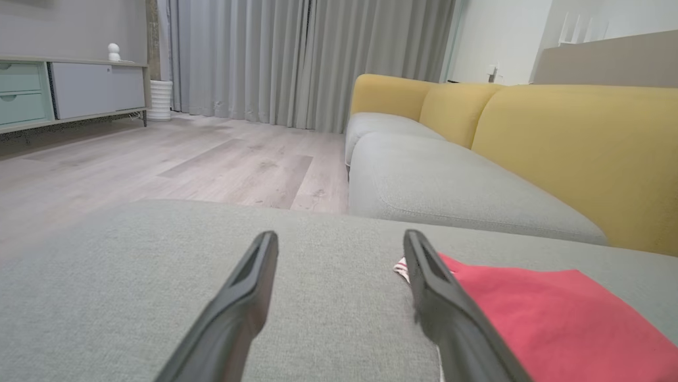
Range to the low cabinet near (17, 96), in inches? Digits only.
61.9
Which one is farther, camera-wise: the garment near (565, 339) or point (350, 74)?
point (350, 74)
Is point (7, 361) nearer the camera than point (594, 25), or is it the reverse?
point (7, 361)
is the camera less than 10 in away from point (202, 240)
Write 1 for yes and 0 for no.
0
camera to point (560, 223) distance pls
Measure in inches. Digits only.
27.5
Can you tell if point (628, 346) is closer to the camera than point (182, 186)? Write 1 for yes and 0 for no.
1
Measure how far the low cabinet near (17, 96) and the garment near (565, 339) are from each other. Measure in inches. Digits only.
91.2
